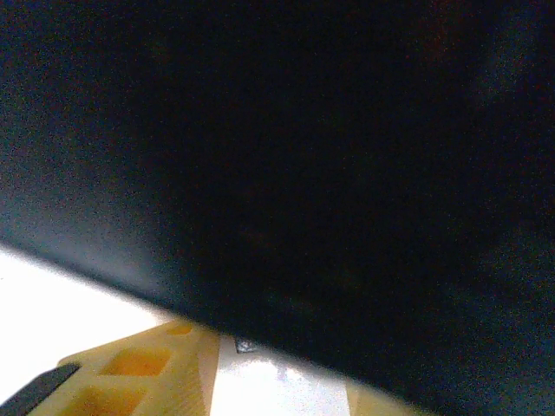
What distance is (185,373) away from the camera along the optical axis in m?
0.064

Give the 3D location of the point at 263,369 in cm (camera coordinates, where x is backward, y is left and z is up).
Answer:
(-9.7, 0.3, -4.7)

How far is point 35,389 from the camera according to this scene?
57 millimetres

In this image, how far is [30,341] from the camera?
9.5 centimetres

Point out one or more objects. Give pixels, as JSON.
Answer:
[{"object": "tin", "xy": [303, 156]}]

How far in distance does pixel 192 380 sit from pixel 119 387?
1.5 centimetres

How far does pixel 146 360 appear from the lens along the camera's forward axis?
7.3 cm

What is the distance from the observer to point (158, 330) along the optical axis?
3.15 inches

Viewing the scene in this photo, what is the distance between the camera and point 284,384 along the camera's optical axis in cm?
9.8

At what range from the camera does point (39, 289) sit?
9.2 centimetres

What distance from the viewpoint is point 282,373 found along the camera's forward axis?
97 millimetres

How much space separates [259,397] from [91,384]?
54mm

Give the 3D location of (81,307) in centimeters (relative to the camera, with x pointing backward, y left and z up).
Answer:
(-9.3, 5.4, -2.8)
